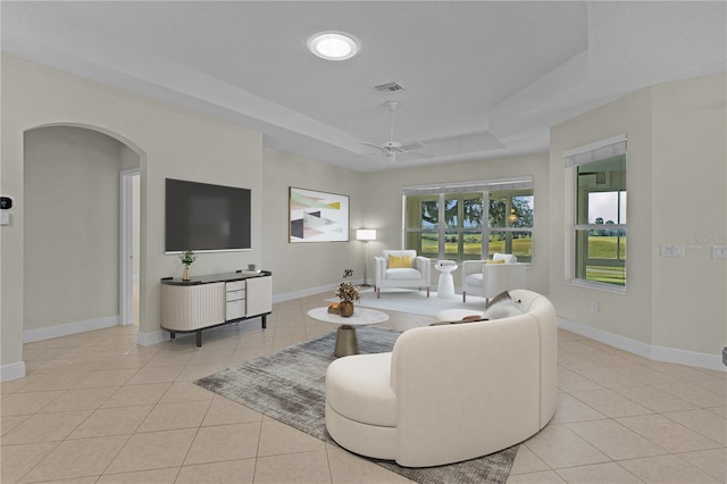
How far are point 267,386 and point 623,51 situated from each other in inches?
151

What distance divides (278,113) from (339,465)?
425cm

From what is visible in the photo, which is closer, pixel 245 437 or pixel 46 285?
pixel 245 437

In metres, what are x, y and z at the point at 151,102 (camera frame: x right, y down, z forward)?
(-2.26, -1.49, 3.99)

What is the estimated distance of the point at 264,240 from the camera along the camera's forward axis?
6.39 m

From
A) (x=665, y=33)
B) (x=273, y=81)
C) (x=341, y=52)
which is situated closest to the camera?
(x=665, y=33)

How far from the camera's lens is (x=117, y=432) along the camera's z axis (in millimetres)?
2279

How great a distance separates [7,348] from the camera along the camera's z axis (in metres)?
3.04

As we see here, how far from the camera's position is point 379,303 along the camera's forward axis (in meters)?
6.30

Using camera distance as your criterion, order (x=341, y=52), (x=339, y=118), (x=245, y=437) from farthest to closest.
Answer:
(x=339, y=118)
(x=341, y=52)
(x=245, y=437)

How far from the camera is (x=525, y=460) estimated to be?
6.58 feet

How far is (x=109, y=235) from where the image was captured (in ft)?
15.7

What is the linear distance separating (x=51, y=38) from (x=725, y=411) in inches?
225

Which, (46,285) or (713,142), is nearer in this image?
(713,142)

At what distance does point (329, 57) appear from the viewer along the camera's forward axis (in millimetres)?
3432

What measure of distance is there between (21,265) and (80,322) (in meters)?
1.66

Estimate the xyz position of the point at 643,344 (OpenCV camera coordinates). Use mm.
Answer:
(2785, 1023, 3721)

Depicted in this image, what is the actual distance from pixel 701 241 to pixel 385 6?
11.4 feet

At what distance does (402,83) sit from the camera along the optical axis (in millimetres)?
4125

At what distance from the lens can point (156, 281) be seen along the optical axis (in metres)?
4.07

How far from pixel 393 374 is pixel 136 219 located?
8.20 metres

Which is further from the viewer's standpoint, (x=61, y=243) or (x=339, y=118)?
(x=339, y=118)

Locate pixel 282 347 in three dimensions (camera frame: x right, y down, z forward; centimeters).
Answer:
(-86, 111, 395)
